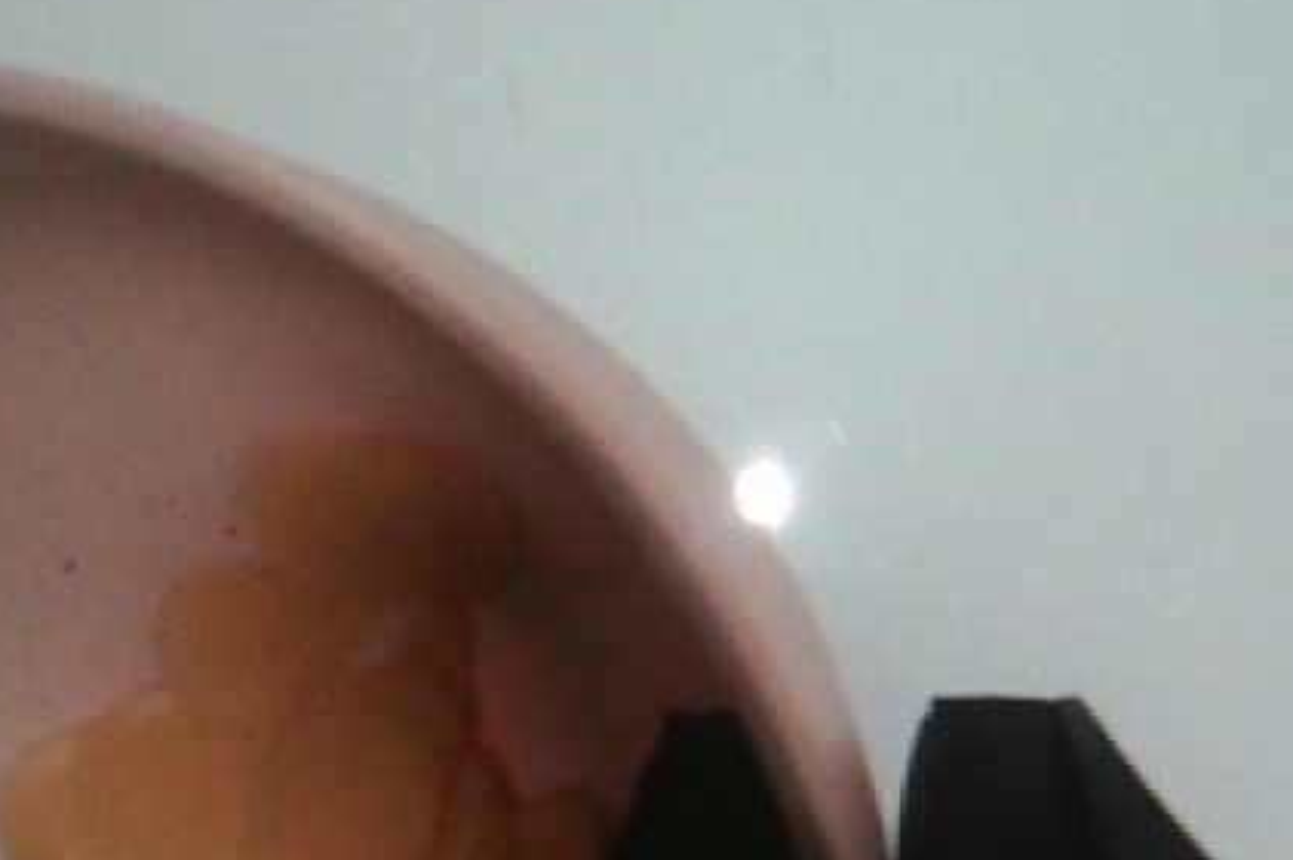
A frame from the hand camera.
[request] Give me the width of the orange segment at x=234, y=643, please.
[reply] 1.5 cm
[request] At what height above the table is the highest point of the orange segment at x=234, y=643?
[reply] 17.7 cm
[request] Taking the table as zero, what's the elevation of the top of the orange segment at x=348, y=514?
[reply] 18.7 cm
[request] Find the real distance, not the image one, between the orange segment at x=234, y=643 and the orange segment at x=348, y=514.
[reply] 1.7 cm
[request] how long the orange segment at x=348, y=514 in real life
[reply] 2.4 cm
